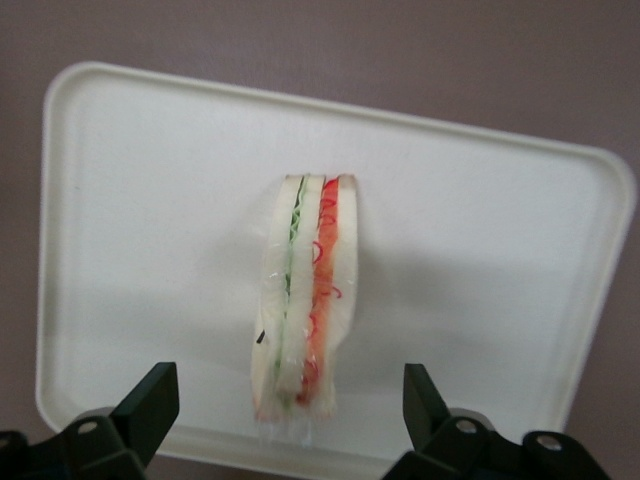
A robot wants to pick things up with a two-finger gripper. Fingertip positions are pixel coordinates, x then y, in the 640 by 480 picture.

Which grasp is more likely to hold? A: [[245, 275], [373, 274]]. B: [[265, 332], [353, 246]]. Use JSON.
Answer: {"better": "A", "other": "too_narrow"}

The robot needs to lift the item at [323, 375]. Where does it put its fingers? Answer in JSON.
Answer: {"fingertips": [[246, 284], [370, 295]]}

